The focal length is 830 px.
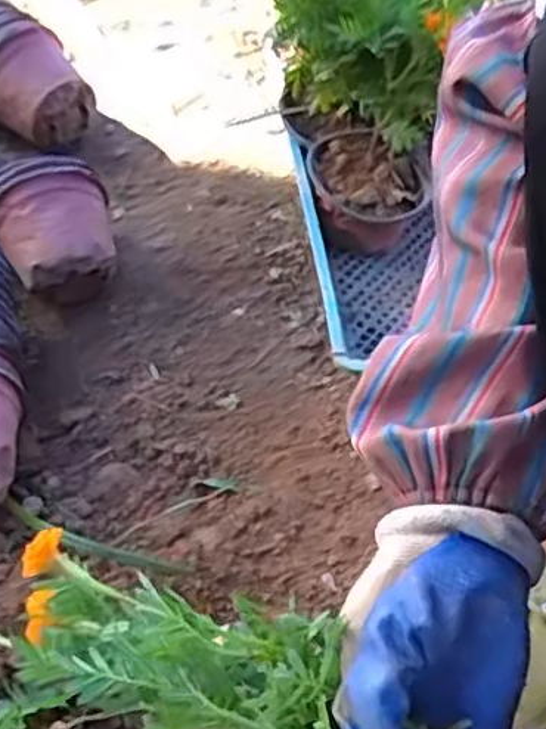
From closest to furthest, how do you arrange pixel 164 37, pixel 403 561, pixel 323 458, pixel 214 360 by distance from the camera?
pixel 403 561, pixel 323 458, pixel 214 360, pixel 164 37

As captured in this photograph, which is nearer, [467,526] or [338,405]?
[467,526]

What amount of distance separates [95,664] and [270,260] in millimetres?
466

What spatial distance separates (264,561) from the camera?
540mm

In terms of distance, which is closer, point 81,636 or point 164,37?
point 81,636

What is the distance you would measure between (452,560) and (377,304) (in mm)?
385

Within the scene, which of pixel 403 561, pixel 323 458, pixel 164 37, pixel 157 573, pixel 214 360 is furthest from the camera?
pixel 164 37

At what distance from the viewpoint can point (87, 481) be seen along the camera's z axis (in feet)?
1.911

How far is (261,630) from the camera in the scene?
1.045ft

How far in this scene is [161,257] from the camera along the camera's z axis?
2.378 ft

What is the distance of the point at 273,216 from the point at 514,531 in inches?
19.00

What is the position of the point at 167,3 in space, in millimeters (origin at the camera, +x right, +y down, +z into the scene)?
(-114, -396, 974)

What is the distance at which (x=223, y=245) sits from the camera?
0.730m

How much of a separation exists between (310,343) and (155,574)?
235mm

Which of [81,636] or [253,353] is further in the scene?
[253,353]

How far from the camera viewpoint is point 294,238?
73.3 cm

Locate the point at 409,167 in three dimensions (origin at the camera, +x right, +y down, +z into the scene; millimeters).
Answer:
(112, -157, 685)

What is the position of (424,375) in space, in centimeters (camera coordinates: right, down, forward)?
(6.3, 0.5, 34.5)

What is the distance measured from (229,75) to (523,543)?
0.692m

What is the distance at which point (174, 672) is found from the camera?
29.6 cm

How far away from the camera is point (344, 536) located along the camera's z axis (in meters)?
0.552

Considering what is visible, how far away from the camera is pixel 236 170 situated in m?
0.792

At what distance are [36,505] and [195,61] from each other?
21.14 inches
